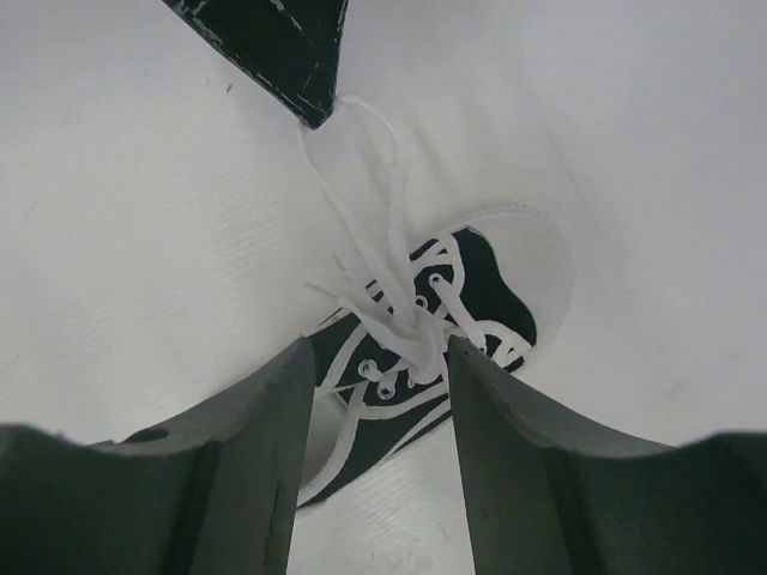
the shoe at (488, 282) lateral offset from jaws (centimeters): 5.6 right
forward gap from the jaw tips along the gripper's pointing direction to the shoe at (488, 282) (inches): 3.2
